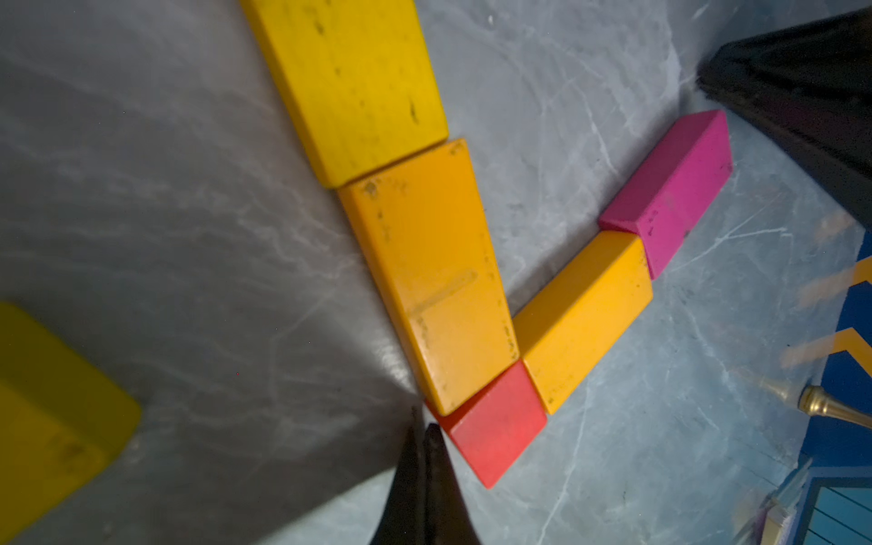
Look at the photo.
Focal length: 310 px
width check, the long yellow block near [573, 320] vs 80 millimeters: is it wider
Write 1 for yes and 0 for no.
0
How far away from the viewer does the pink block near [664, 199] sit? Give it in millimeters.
112
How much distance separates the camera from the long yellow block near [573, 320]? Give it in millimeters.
102
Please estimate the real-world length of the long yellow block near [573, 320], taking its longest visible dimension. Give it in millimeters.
61
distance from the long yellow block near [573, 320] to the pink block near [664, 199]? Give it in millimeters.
57
